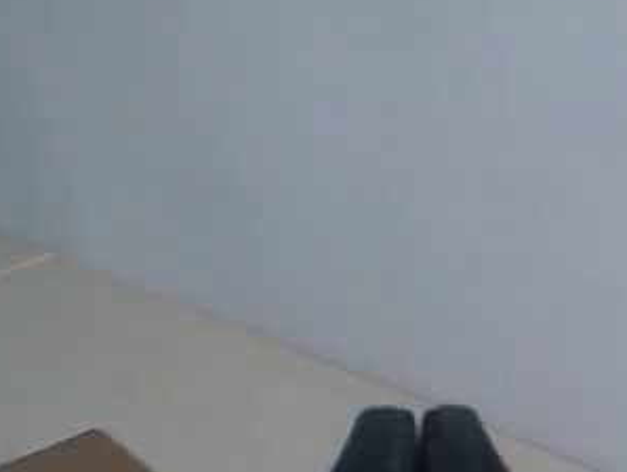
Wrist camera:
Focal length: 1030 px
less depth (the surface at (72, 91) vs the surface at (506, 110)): surface at (506, 110)
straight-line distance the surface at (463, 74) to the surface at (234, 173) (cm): 26.5
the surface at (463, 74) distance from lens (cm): 72.2
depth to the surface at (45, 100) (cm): 103.8
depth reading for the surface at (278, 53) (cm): 82.6
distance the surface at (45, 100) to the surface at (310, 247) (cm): 33.1
